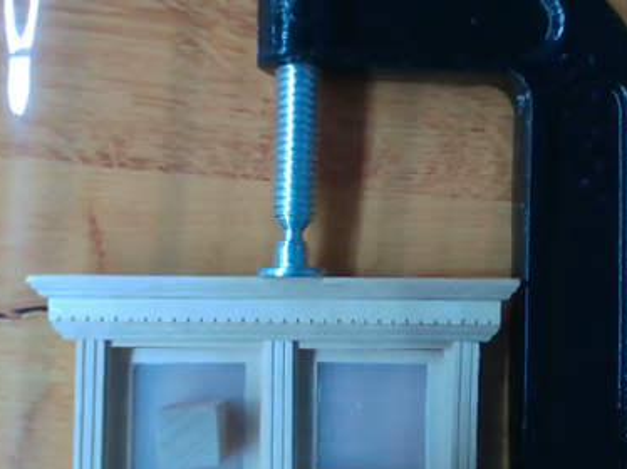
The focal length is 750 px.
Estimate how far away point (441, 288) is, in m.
0.25
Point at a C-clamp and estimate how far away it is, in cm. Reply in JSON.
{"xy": [584, 252], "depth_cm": 26.4}
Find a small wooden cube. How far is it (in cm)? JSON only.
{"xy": [191, 439], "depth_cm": 25.1}
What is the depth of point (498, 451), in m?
0.27
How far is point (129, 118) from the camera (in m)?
0.27
